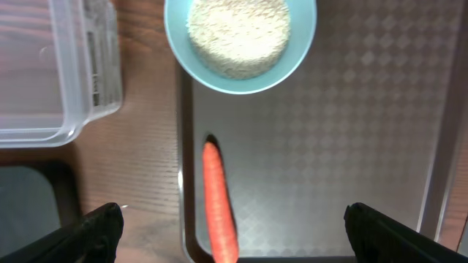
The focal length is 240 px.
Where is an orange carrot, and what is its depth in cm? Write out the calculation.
Pixel: (221, 230)
Opposite edges: (206, 205), (228, 201)
Size in the image = sqrt((228 - 206)**2 + (205 - 201)**2) = 22 px
Physical size ~ 2.4 cm
Depth = focal length * physical size / size in the image = 240 * 2.4 / 22 = 26.2 cm
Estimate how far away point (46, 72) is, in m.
0.235
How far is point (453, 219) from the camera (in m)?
0.287
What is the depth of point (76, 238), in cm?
6.9
